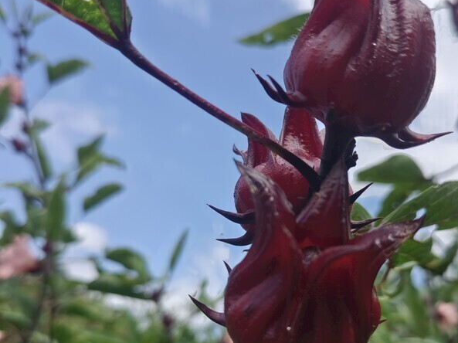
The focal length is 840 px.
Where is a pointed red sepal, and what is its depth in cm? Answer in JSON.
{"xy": [408, 138], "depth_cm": 18.9}
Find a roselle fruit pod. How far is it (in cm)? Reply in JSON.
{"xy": [307, 286], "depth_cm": 17.3}
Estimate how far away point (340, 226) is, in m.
0.17
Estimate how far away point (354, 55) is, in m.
0.18
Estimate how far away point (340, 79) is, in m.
0.18
